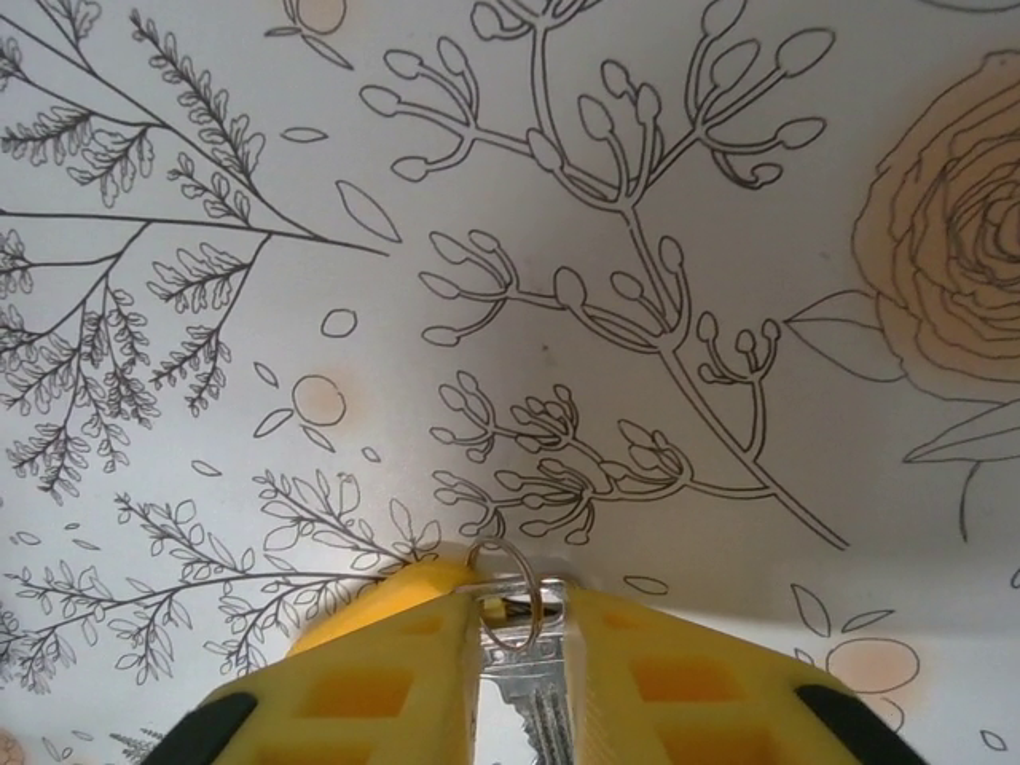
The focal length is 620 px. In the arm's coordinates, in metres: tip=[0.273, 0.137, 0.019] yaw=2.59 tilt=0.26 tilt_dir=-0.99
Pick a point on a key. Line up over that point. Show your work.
Key: pixel (515, 700)
Spot straight below the gripper: (534, 584)
Error right in the image ≈ -0.003 m
Error up in the image ≈ -0.027 m
Image right, in the arm's axes = (cos(yaw), sin(yaw)) = (cos(2.59), sin(2.59)) = (-0.852, 0.524)
Image up, in the arm's axes = (-sin(yaw), cos(yaw)) = (-0.524, -0.852)
Move = error right × image right + error up × image up = -0.003 × (-0.852, 0.524) + (-0.027) × (-0.524, -0.852) = (0.017, 0.021) m
Goal = tip + move = (0.273, 0.137) + (0.017, 0.021) = (0.290, 0.158) m
Length of the move = √(0.017² + 0.021²) = 0.027 m
Lined up to begin with (within 0.02 m)? 0.027 ≥ 0.02, so no
